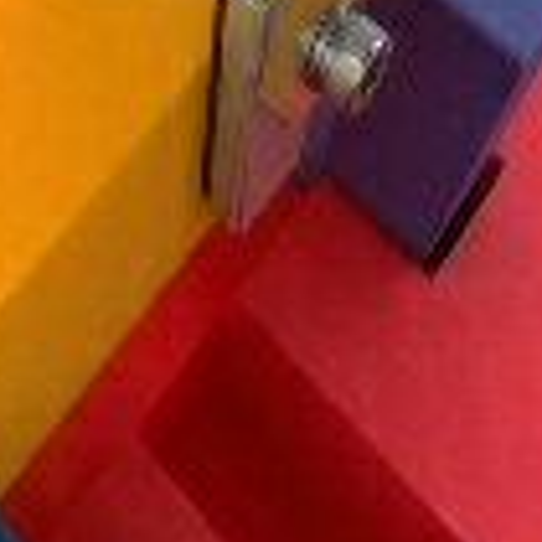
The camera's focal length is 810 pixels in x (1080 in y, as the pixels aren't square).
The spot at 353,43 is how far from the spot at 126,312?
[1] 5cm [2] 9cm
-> 1
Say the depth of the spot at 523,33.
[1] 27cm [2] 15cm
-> 2
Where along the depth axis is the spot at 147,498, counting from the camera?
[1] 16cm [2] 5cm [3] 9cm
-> 1
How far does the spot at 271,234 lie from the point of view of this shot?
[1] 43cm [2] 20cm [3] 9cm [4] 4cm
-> 2
